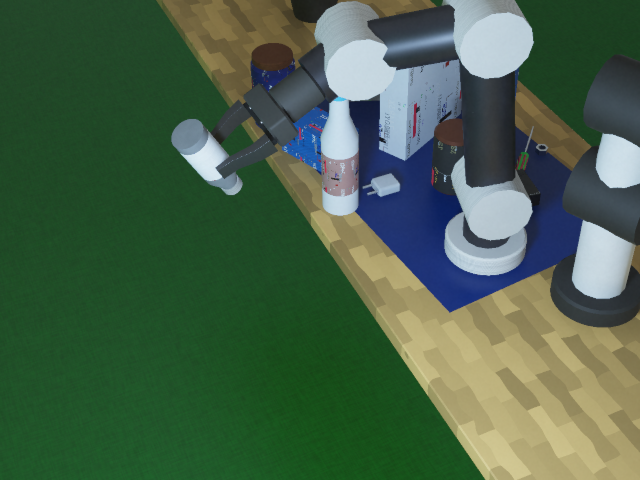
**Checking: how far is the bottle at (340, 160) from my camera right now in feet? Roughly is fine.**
It's about 5 ft away.

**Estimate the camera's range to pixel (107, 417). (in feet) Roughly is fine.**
Roughly 7 ft from the viewpoint.

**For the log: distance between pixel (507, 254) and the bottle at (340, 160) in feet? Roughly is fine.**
Best guess: 1 ft.

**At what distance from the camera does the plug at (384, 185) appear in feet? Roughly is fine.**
Estimated at 6 ft.

